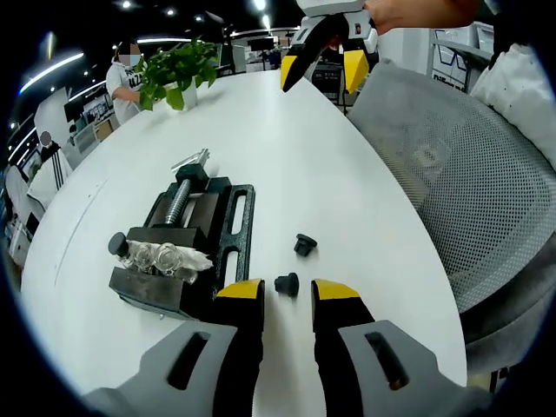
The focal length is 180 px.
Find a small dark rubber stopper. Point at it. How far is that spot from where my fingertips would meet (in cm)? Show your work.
Where the fingertips would meet: pixel (290, 288), depth ≈ 11.6 cm
Small dark rubber stopper: pixel (287, 286), depth ≈ 12.1 cm
Forward = object depth − fingertip depth = 12.1 − 11.6 = 0.5 cm
Right of the fingertips ≈ -0.2 cm
Down from the fingertips ≈ 0.1 cm
Total distance = √(forward² + right² + down²) = √(0.5² + (-0.2)² + 0.1²) = 0.5 cm
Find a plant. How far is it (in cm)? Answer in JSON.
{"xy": [175, 67], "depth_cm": 41.0}
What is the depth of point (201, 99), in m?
0.68
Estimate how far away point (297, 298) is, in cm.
12.4
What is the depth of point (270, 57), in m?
3.84
